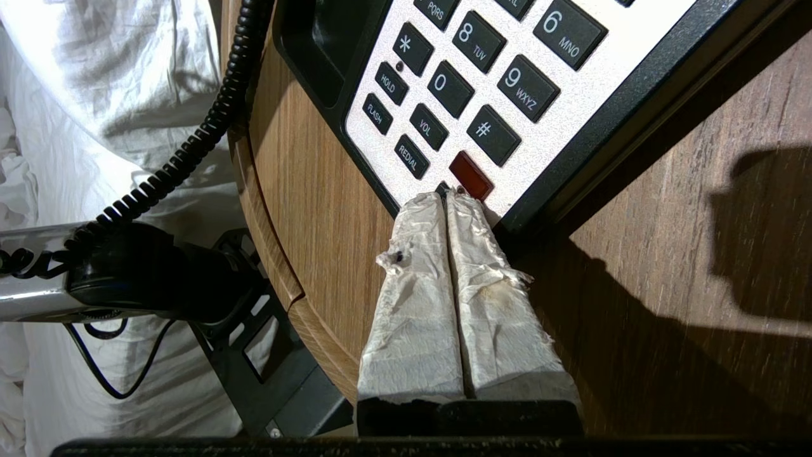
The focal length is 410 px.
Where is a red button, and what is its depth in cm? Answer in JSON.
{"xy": [471, 176], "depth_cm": 12.9}
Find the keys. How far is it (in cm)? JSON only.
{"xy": [451, 90], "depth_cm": 12.9}
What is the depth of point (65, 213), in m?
0.766
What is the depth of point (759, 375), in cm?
10.8
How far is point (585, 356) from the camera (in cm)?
13.9
